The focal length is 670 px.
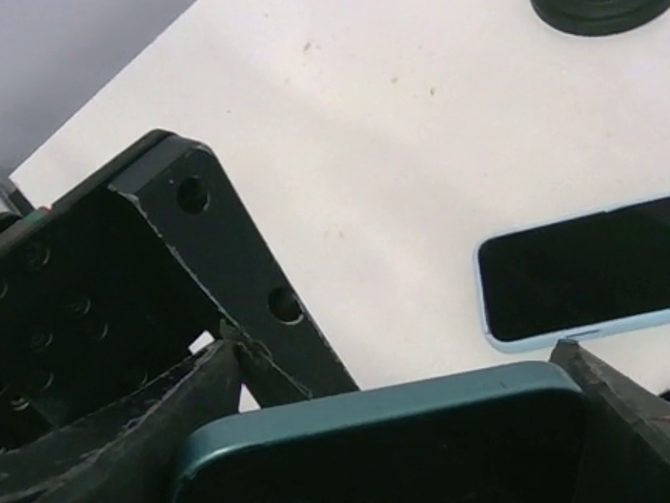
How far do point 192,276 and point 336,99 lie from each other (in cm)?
40.6

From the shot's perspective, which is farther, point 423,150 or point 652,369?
point 423,150

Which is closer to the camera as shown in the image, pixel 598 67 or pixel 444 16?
pixel 598 67

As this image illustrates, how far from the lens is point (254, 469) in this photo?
0.100 m

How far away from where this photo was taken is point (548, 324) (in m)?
0.369

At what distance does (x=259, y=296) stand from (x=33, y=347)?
0.048 m

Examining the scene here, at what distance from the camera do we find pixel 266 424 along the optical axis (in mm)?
102

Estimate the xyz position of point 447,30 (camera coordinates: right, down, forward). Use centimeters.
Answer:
(8.9, -17.3, 52.2)

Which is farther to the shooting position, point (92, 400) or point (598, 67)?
point (598, 67)

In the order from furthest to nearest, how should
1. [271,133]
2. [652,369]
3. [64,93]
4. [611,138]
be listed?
[64,93], [271,133], [611,138], [652,369]

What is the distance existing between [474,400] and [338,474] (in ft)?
0.079

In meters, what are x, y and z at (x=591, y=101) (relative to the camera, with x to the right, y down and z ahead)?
(0.173, -0.101, 0.437)

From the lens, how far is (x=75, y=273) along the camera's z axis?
0.150m

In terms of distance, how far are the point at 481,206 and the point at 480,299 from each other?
0.228ft

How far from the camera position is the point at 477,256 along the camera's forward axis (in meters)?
0.411

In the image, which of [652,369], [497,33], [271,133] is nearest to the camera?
[652,369]

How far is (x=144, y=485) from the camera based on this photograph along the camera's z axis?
0.315 ft

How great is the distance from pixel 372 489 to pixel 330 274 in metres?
0.348

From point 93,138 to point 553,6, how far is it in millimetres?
410

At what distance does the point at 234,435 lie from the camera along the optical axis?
0.329 ft

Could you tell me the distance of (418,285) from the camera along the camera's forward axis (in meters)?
0.421

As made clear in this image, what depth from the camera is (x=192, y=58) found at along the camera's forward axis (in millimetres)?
629

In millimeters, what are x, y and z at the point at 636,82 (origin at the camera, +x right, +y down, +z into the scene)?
(202, -113, 431)
